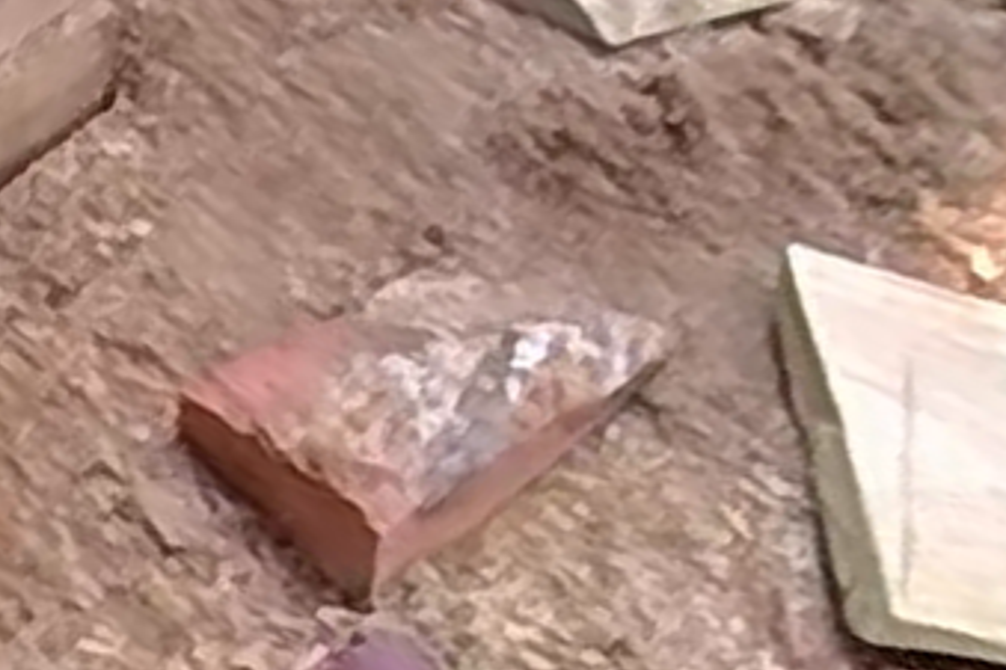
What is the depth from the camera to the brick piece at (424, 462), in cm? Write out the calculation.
Opposite edges: (331, 591), (652, 323)
Real size across the line of sight ≈ 14.2 cm
Size in pixels = √((652 − 331)² + (591 − 323)²) = 418 px
Focal length ≈ 2080 px
Depth = focal length × real size ÷ size in pixels = 2080 × 14.2 ÷ 418 = 70.7 cm
